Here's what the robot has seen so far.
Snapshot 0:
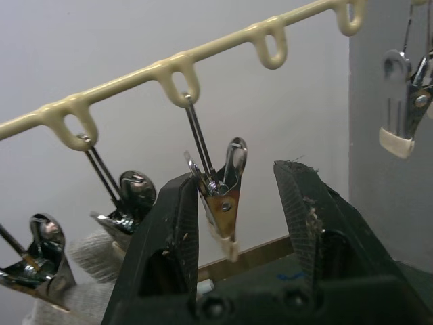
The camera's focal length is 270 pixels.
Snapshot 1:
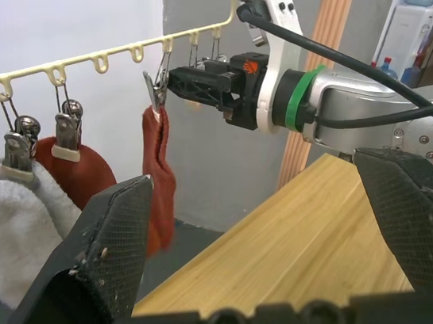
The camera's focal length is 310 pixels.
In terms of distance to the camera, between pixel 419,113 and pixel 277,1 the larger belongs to pixel 277,1.
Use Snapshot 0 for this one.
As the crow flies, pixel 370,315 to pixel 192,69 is 0.134 m.
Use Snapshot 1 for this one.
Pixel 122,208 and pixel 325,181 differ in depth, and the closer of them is pixel 122,208.
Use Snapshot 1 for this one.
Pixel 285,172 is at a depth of 0.614 m.
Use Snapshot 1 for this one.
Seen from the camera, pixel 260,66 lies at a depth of 0.242 m.
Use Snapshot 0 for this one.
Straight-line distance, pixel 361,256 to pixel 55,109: 0.141 m.
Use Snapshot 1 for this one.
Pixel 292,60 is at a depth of 0.238 m.
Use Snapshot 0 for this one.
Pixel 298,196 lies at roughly 0.078 m from the camera.
